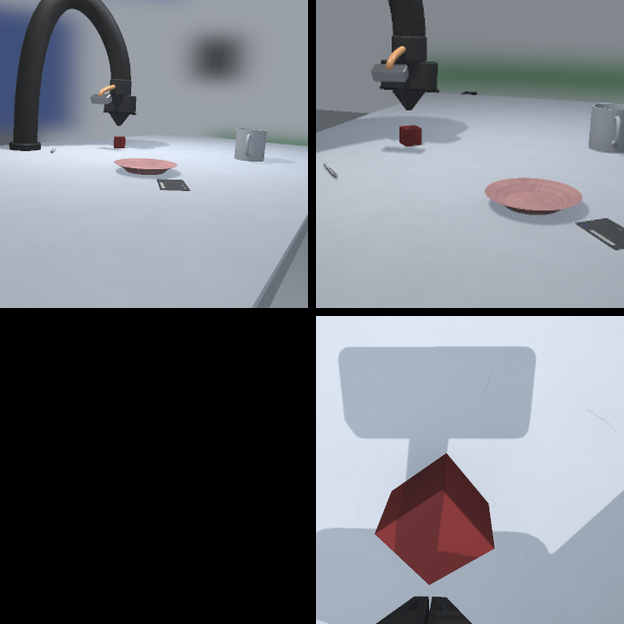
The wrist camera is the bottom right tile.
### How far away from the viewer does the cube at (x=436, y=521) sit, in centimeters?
13.7 cm.

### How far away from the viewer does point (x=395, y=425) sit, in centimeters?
15.7 cm.

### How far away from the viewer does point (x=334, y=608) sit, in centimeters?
21.3 cm.

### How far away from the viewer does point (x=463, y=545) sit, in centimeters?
14.3 cm.

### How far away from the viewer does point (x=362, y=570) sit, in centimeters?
19.9 cm.

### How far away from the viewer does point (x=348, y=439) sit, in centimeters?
16.0 cm.

